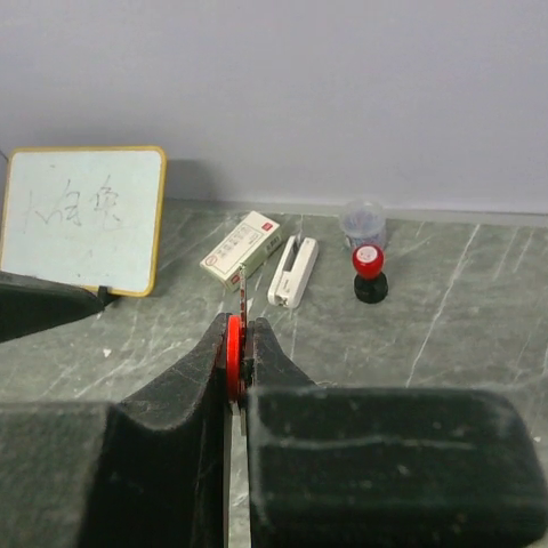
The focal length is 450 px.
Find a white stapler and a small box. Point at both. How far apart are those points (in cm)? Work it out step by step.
White stapler: at (300, 251), depth ≈ 59.7 cm
Small box: at (255, 239), depth ≈ 61.9 cm
Offset across the image ≈ 6.3 cm
Depth offset = 61.9 - 59.7 = 2.2 cm
Distance = sqrt(offset across the image^2 + depth offset^2) = sqrt(6.3^2 + 2.2^2) = 6.7 cm
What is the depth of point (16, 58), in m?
0.629
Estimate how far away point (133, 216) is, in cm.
63.5
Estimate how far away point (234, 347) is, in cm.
10.9
